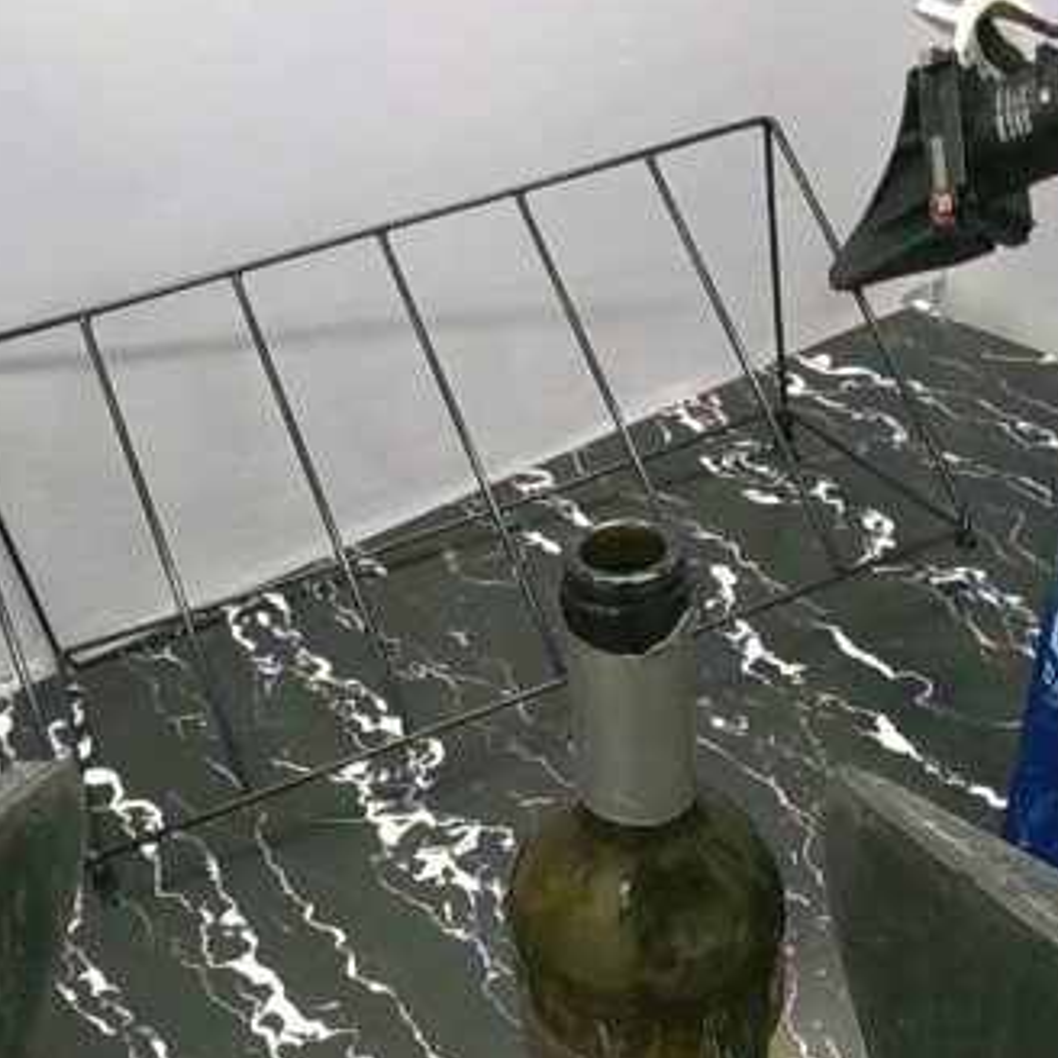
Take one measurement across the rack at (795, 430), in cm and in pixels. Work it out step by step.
Actual size ≈ 29.7 cm
Edges: (349, 233), (531, 698)
Apparent size = √((531 − 349)² + (698 − 233)²) = 499 px
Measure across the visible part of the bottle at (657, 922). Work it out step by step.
Actual size ≈ 6.9 cm
Edges: (514, 946), (782, 903)
Apparent size = √((782 − 514)² + (946 − 903)²) = 271 px
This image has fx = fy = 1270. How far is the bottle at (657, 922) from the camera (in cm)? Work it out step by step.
Distance = focal length × actual size / apparent size = 1270 × 6.9 / 271 = 32.3 cm
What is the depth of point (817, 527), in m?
0.76
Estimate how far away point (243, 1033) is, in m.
0.54
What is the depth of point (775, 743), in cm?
63.2
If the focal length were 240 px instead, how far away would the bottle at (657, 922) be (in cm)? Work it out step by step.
Distance = focal length × actual size / apparent size = 240 × 6.9 / 271 = 6.1 cm
